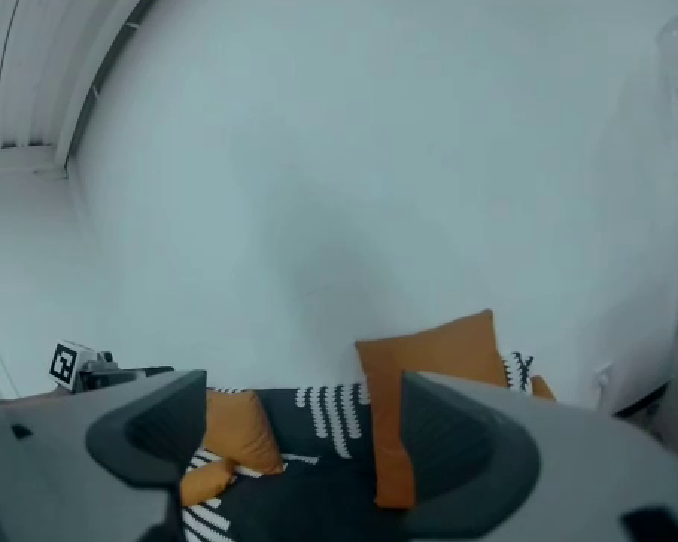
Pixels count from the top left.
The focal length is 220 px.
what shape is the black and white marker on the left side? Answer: it's square
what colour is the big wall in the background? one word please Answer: white
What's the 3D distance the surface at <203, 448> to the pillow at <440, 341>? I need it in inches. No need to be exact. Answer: 50 inches
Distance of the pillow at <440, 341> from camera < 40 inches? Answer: yes
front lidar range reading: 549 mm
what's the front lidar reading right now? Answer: 549 mm
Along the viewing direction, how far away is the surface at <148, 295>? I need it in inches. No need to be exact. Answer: 40 inches
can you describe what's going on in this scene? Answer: the camera is looking past two gripper fingers at a dark seat with white patterns and some orange-brown cushions on it. behind it is a large plain wall, with part of the ceiling showing at the top left. a small device with a black and white marker is visible on the left.
